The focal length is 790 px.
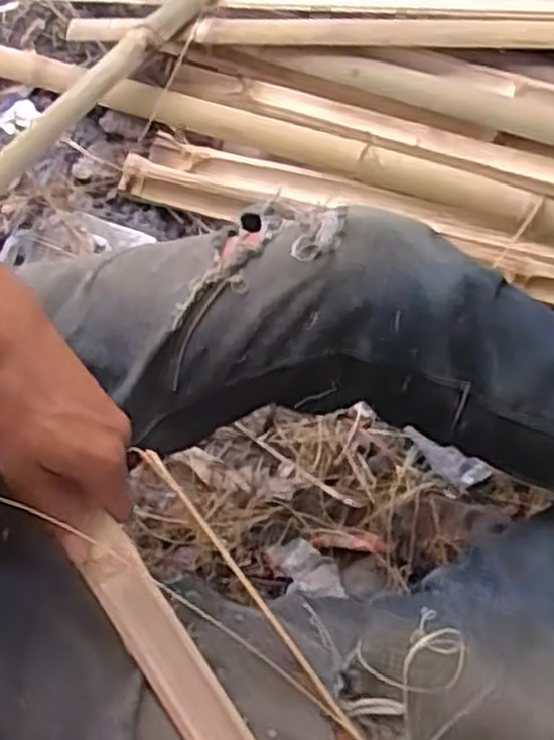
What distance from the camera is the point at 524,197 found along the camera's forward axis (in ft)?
2.608

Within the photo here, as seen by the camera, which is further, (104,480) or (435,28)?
(435,28)

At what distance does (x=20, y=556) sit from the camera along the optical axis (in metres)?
0.492

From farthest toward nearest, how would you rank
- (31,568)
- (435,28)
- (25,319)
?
(435,28) → (31,568) → (25,319)

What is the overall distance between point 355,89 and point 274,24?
0.356 feet

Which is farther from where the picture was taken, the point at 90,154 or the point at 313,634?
the point at 90,154

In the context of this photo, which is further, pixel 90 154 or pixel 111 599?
pixel 90 154

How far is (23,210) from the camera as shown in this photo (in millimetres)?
805

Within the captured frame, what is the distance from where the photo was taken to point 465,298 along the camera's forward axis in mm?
556

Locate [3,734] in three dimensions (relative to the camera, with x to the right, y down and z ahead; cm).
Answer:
(-14.9, 19.6, 42.1)

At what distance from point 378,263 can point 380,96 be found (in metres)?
0.354

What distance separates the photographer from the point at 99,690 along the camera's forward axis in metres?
0.447

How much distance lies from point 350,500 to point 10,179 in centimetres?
47.1

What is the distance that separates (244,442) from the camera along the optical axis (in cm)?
78.9

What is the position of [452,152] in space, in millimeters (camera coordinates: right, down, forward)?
(169, -217, 813)

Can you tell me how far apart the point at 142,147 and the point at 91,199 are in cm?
8.1

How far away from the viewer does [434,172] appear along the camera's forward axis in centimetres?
80.8

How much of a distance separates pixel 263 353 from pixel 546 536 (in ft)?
0.878

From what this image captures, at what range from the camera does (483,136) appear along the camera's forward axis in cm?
80.7

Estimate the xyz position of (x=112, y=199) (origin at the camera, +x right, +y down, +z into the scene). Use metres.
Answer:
(-0.177, -0.182, 0.821)

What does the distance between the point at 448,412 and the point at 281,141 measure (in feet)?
1.232

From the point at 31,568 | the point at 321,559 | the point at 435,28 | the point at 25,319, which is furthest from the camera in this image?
the point at 435,28

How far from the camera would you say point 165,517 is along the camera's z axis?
750 mm
